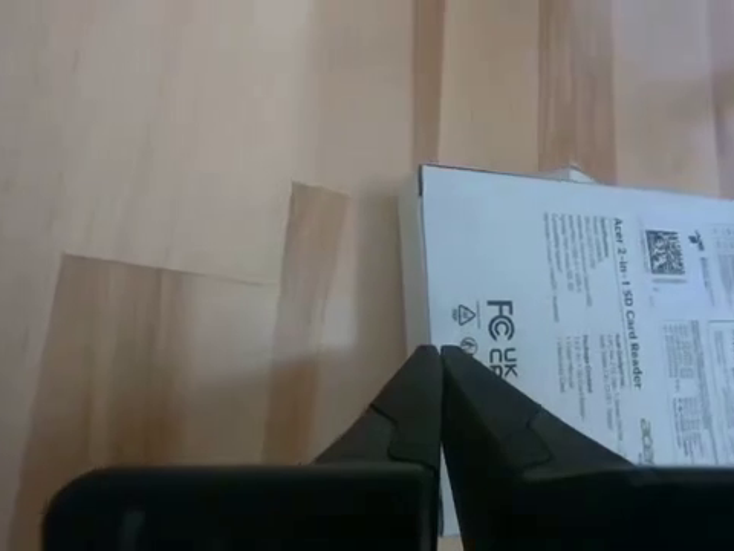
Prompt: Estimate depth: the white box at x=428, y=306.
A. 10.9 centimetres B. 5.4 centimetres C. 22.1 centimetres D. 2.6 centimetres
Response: A

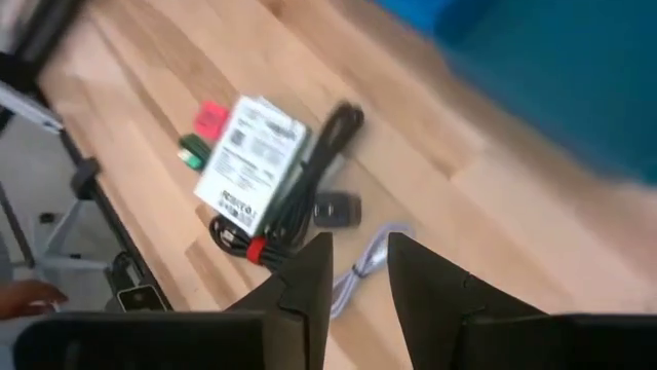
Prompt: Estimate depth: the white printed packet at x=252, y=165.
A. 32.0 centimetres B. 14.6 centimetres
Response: A

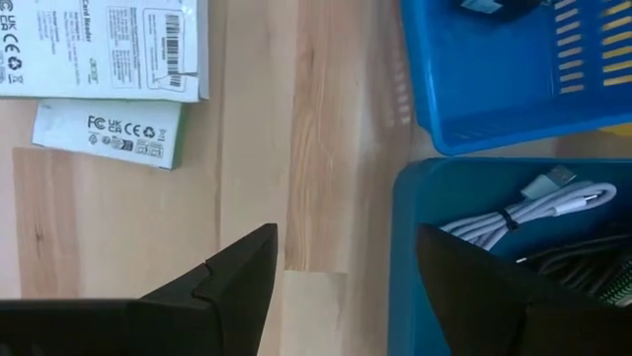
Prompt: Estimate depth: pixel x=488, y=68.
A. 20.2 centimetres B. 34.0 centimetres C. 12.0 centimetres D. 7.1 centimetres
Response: A

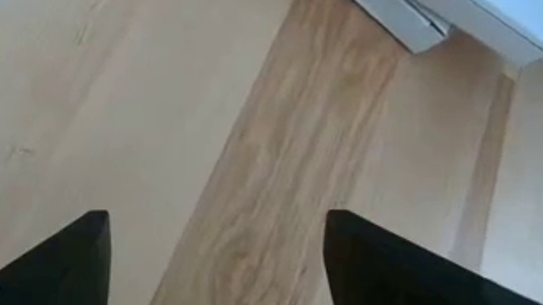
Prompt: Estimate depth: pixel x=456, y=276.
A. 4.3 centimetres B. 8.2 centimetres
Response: B

